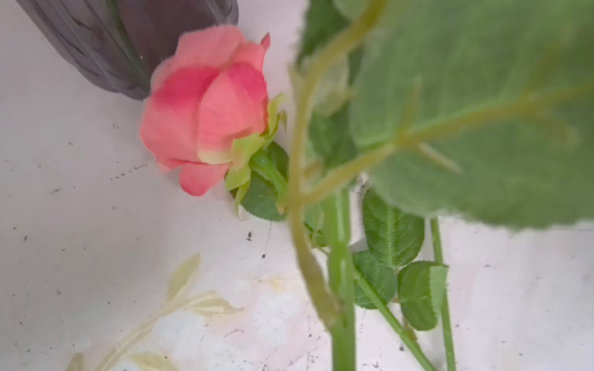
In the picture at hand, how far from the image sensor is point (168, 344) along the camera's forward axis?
0.750ft

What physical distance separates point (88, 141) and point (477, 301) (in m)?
0.248

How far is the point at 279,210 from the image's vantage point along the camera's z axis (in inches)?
9.19

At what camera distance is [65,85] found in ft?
0.864

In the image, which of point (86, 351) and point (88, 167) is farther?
point (88, 167)

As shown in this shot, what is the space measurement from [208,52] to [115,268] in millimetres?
128

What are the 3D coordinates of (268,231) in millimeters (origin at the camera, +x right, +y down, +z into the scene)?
(-16, 26, 237)

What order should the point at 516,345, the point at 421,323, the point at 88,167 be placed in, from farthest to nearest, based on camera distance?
1. the point at 88,167
2. the point at 516,345
3. the point at 421,323

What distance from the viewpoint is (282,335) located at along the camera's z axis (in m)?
0.225

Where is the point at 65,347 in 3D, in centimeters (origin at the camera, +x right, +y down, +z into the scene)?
(-12.9, 8.6, 23.3)

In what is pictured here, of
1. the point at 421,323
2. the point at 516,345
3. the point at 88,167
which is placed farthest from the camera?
the point at 88,167

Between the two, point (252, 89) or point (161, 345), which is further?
point (161, 345)

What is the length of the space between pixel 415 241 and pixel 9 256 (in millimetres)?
231

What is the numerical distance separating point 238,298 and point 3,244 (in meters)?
0.138

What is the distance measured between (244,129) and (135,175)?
0.275 ft

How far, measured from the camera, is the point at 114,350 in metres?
0.230

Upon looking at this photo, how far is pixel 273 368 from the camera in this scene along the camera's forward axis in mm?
221

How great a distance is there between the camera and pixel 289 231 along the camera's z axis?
0.235 m

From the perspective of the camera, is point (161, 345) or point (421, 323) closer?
point (421, 323)

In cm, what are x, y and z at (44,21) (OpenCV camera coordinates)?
(-10.7, -6.5, 19.0)

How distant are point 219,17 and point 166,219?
110 millimetres

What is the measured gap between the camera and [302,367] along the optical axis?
220mm

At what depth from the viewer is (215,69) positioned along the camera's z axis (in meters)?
0.199
